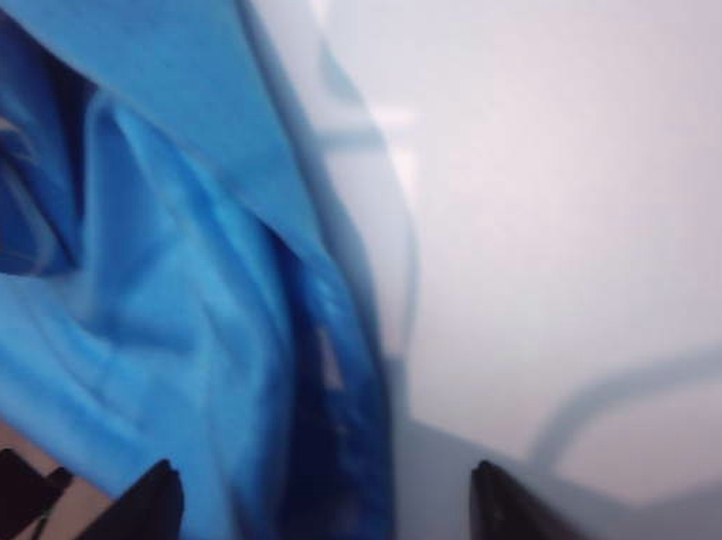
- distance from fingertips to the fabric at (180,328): 72 mm.
